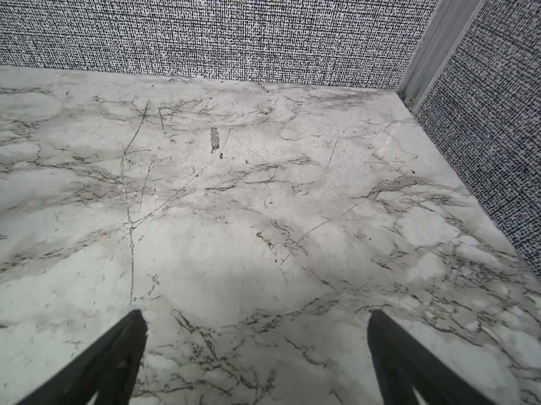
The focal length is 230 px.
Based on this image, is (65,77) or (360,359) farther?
(65,77)

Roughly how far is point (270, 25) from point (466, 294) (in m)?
0.402

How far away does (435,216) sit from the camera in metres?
0.237

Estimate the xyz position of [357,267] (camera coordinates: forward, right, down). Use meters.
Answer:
(0.195, 0.072, 0.050)

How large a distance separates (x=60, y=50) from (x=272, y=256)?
1.564ft

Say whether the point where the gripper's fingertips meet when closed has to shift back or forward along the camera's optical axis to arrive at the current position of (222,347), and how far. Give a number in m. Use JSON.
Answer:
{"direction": "forward", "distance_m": 0.054}

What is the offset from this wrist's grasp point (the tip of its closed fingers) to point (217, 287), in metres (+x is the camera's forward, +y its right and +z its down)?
(0.075, -0.034, 0.013)

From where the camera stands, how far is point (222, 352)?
0.486 ft

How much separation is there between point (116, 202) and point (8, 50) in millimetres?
401

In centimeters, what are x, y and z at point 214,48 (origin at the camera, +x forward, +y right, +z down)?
(36.7, -9.5, -24.3)

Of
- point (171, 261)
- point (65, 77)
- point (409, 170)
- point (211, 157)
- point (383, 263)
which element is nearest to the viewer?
point (171, 261)

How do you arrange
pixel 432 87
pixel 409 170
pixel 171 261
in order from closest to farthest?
pixel 171 261
pixel 409 170
pixel 432 87

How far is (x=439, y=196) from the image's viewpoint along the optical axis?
0.255 meters

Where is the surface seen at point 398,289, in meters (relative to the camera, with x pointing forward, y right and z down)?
(0.188, 0.101, 0.064)

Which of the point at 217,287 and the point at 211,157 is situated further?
the point at 211,157

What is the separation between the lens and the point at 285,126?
11.90 inches

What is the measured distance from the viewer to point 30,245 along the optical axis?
0.563 ft

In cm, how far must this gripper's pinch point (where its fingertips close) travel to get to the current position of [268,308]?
7.6

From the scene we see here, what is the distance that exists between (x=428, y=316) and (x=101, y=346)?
206 millimetres

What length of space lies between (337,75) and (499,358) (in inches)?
15.87

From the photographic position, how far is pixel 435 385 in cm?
6.5

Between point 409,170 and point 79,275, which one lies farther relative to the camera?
point 409,170

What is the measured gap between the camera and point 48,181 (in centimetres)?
20.9

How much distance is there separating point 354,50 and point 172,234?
0.402m

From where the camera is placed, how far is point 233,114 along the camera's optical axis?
307mm

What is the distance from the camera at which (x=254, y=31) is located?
1.169 ft

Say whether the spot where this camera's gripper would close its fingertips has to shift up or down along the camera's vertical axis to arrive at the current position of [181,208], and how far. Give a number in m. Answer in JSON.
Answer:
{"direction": "up", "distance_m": 0.042}
